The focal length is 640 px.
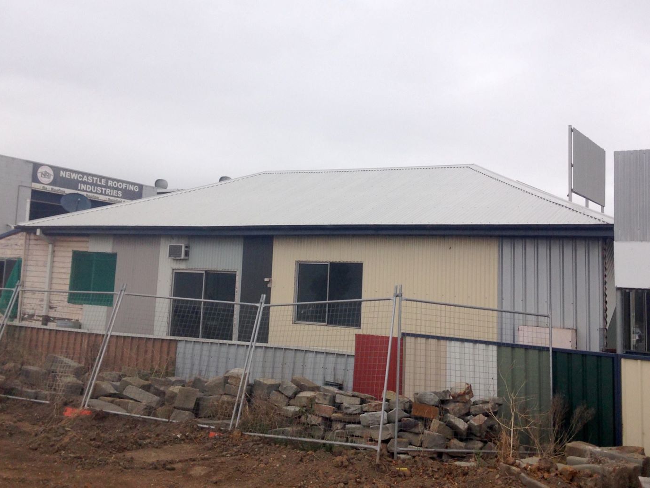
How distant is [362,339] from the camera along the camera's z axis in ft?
35.9

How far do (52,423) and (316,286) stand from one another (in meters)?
6.08

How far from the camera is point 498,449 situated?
809 centimetres

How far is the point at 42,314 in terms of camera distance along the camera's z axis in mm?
16794

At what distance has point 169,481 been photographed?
6.94 m

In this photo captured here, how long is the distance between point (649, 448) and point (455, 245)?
5.11 m

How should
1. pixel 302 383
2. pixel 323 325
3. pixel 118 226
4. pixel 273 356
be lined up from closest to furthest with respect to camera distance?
pixel 302 383
pixel 273 356
pixel 323 325
pixel 118 226

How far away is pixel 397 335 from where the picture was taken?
805cm

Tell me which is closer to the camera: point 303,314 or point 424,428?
point 424,428

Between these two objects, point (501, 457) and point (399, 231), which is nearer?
point (501, 457)

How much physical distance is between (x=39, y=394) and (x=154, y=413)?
2183 millimetres

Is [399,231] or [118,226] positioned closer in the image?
[399,231]

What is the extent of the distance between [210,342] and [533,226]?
6.02 m

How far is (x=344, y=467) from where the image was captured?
7.27 metres

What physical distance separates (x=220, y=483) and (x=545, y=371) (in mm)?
4696

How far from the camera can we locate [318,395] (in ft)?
28.2

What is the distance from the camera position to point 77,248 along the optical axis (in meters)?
16.7

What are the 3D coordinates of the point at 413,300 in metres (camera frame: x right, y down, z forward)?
(1.12, 0.71, 8.14)

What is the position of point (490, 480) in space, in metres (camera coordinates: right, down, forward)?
(1.78, 2.53, 6.91)

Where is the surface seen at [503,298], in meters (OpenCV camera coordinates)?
(3.20, 0.98, 11.53)

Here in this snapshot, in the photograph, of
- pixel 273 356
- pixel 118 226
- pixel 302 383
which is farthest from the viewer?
pixel 118 226

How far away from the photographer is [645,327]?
27.7ft

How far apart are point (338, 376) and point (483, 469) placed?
3.89 m
